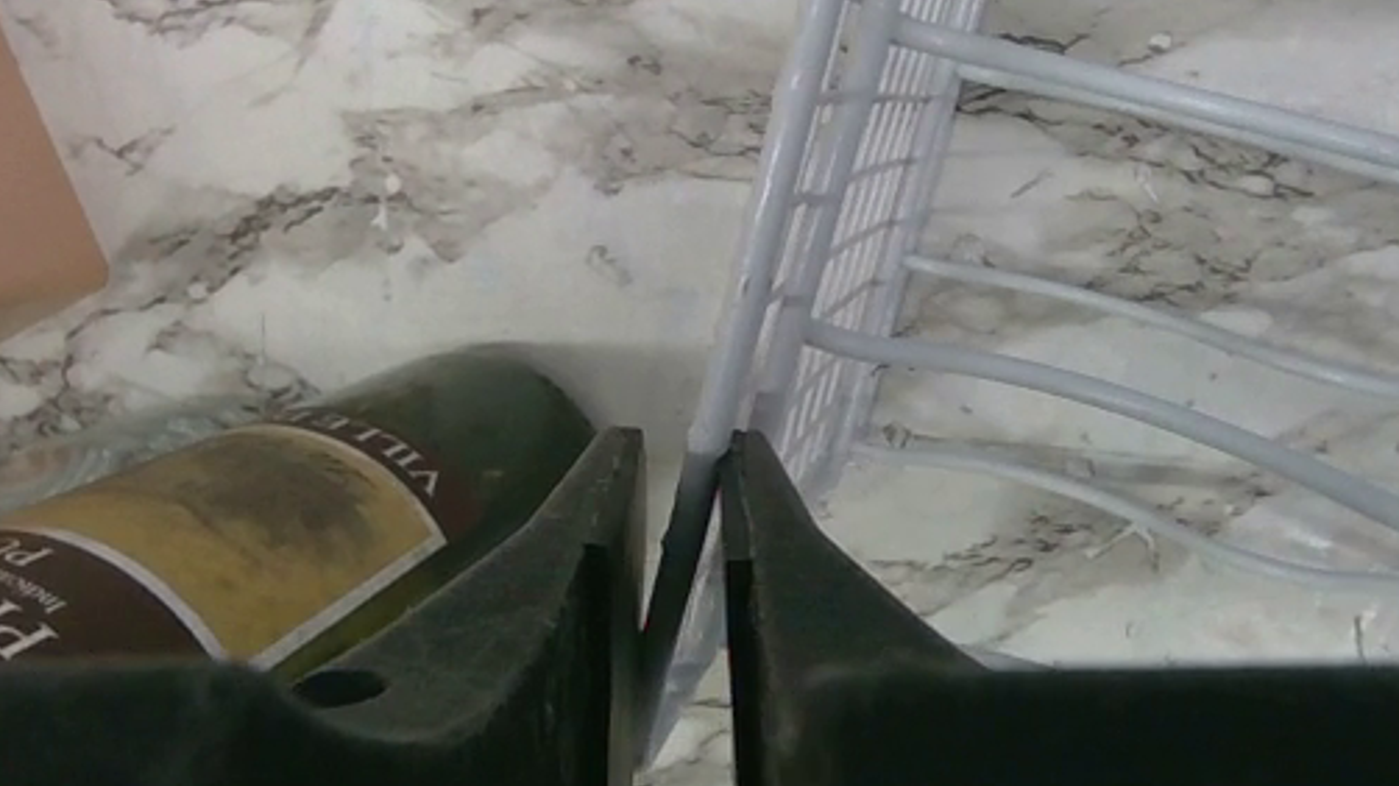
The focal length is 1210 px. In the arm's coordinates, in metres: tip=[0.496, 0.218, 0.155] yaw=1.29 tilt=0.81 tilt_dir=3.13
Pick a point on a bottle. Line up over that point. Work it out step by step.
Bottle: at (246, 556)
Where the gripper would land: (868, 329)
Offset right in the picture ~ -0.070 m
Offset up in the picture ~ -0.020 m
Picture right, in the arm's axes = (cos(yaw), sin(yaw)) = (cos(1.29), sin(1.29)) = (0.277, 0.961)
Picture up, in the arm's axes = (-sin(yaw), cos(yaw)) = (-0.961, 0.277)
Move = offset right * picture right + offset up * picture up = -0.070 * (0.277, 0.961) + (-0.020) * (-0.961, 0.277) = (0.000, -0.073) m
Target = tip + move = (0.496, 0.218) + (0.000, -0.073) = (0.496, 0.145) m
Distance to move = sqrt(0.000**2 + (-0.073)**2) = 0.073 m
Lined up before the move (within 0.02 m)? 0.073 >= 0.02, so no
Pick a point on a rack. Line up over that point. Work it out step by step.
Rack: at (976, 140)
Where the gripper would land: (868, 329)
Offset right in the picture ~ 0.023 m
Offset up in the picture ~ 0.042 m
Picture right, in the arm's axes = (cos(yaw), sin(yaw)) = (cos(1.29), sin(1.29)) = (0.277, 0.961)
Picture up, in the arm's axes = (-sin(yaw), cos(yaw)) = (-0.961, 0.277)
Move = offset right * picture right + offset up * picture up = 0.023 * (0.277, 0.961) + 0.042 * (-0.961, 0.277) = (-0.034, 0.034) m
Target = tip + move = (0.496, 0.218) + (-0.034, 0.034) = (0.462, 0.252) m
Distance to move = sqrt((-0.034)**2 + 0.034**2) = 0.048 m
Lined up before the move (within 0.02 m)? 0.048 >= 0.02, so no
